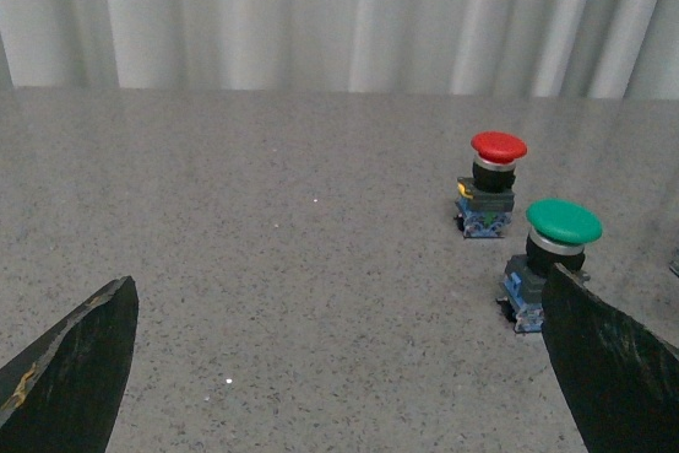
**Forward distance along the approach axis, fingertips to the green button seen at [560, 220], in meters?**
0.144 meters in the pointing direction.

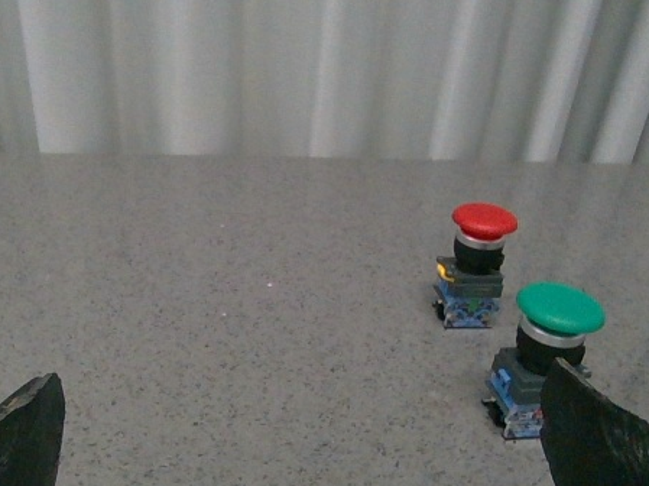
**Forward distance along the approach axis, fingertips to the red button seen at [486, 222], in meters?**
0.236 meters in the pointing direction.

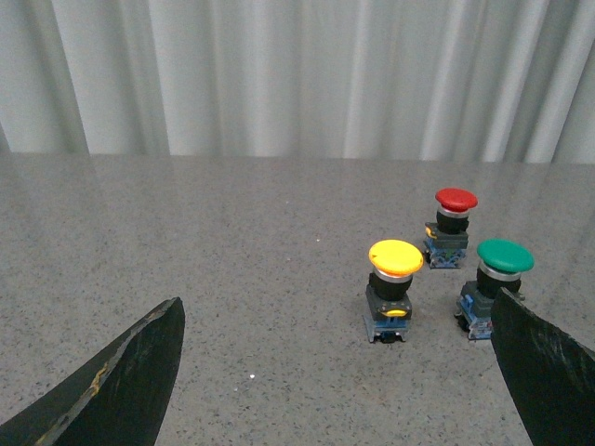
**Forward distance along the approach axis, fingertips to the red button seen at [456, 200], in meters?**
0.236 meters in the pointing direction.

